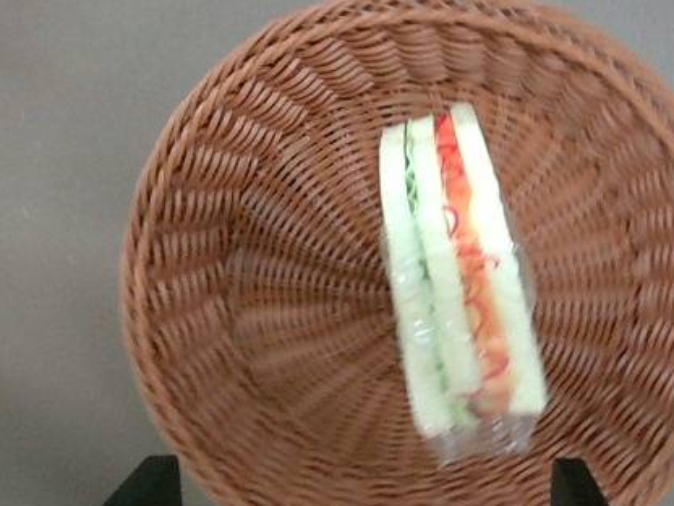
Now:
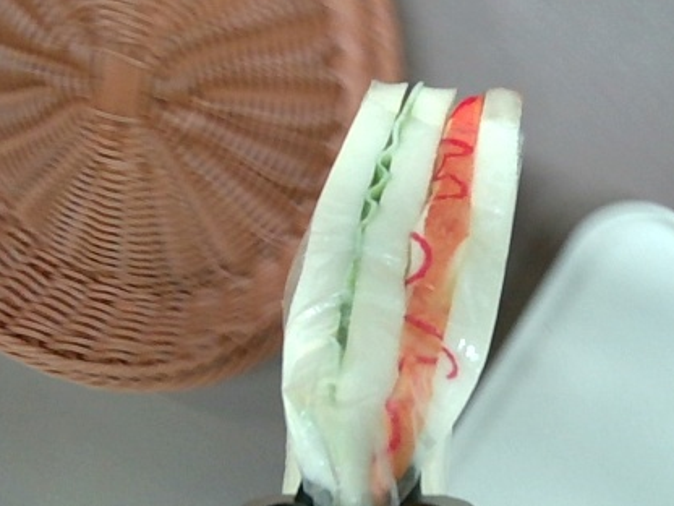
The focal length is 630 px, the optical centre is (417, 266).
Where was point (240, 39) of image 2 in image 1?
[541, 246]
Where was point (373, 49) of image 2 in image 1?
out of view
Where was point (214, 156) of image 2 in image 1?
hidden
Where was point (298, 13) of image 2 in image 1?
[599, 222]
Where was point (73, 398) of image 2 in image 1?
out of view
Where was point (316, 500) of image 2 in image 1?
on the gripper
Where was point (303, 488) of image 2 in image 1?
on the gripper
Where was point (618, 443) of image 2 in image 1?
out of view
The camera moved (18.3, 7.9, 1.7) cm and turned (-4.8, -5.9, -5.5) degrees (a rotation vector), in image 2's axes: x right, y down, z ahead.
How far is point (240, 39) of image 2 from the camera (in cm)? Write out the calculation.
Same point in image 1: (541, 246)
Lens distortion: small
With the camera's turn undone = (541, 246) rotated by (4.8, 5.9, 5.5) degrees = (615, 207)
Disparity in x = 615 − 240 = 375 px
Pixels from centre = 615 − 417 = 198 px
Depth = (focal length × move right − pixels from centre × move ahead) / disparity = (630 × 18.3 − 198 × 1.7) / 375 = (11529 − 336.6) / 375 = 11192.4 / 375 = 29.8 cm
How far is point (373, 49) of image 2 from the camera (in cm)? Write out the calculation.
Same point in image 1: out of view, so can't triangulate
Depth by eye ≈ 24.6 cm
